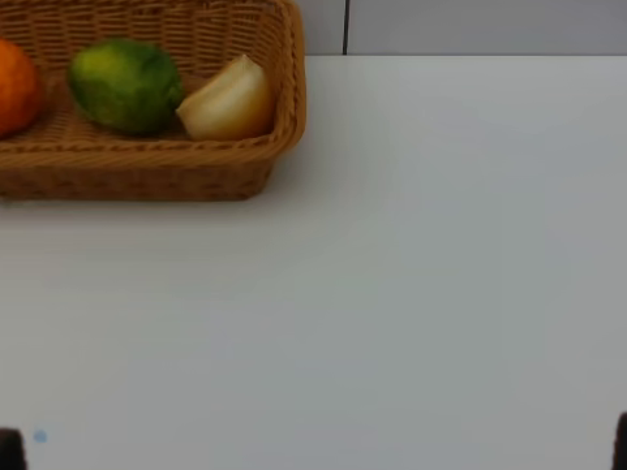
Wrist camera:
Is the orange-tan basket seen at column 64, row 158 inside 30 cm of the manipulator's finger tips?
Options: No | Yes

No

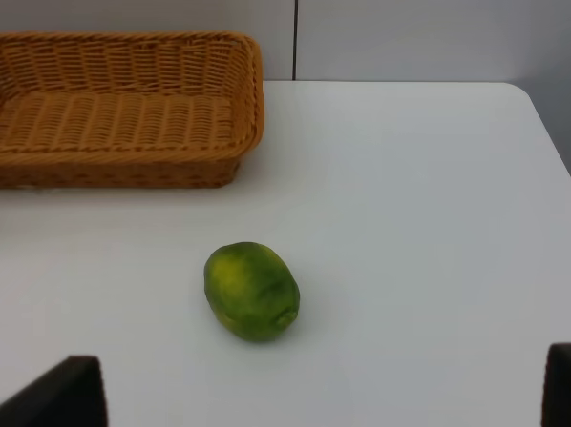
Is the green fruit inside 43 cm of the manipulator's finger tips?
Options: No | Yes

Yes

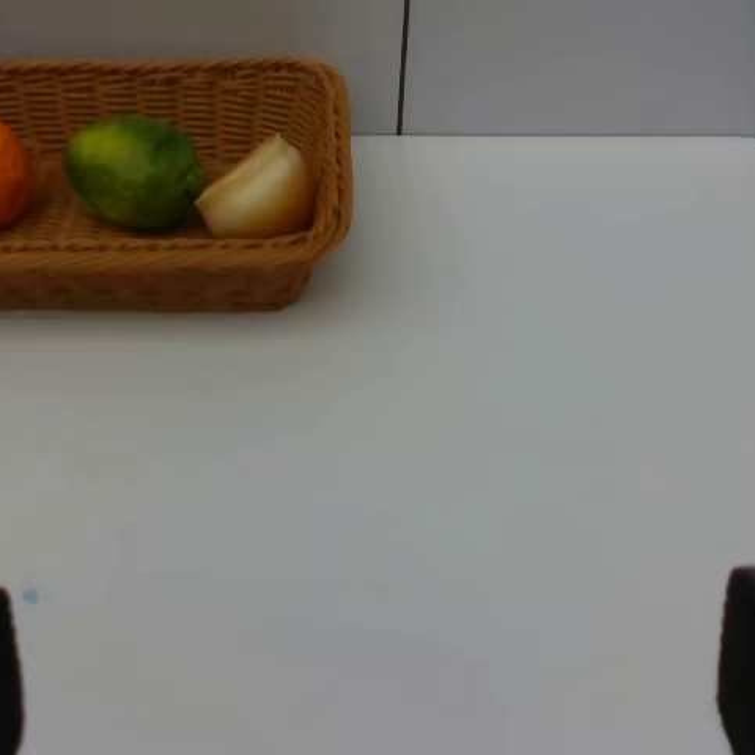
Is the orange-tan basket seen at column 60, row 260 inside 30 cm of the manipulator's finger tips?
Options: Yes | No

No

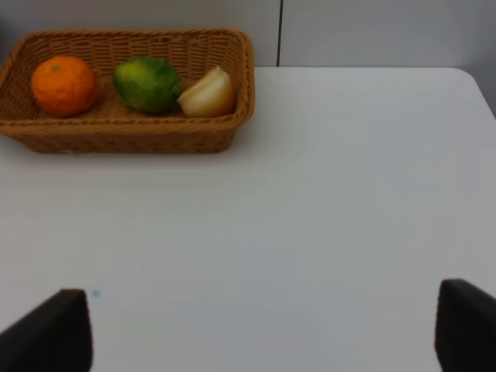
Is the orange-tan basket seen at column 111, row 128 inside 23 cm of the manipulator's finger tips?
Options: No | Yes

No

